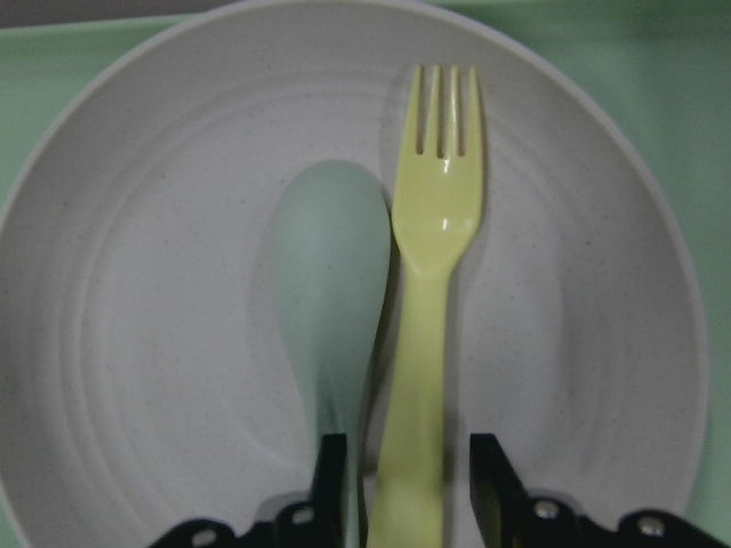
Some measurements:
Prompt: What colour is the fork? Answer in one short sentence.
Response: The fork is yellow.

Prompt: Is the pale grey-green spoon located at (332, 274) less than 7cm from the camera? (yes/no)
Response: No

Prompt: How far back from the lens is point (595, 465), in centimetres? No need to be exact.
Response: Estimated at 16cm.

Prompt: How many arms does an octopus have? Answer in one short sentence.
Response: An octopus has eight arms.

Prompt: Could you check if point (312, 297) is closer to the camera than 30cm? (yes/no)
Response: Yes

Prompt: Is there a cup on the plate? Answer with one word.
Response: No

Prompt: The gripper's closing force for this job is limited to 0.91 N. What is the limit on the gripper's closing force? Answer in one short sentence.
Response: The closing force is limited to 0.91 N.

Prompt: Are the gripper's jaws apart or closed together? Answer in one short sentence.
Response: The gripper's jaws are apart.

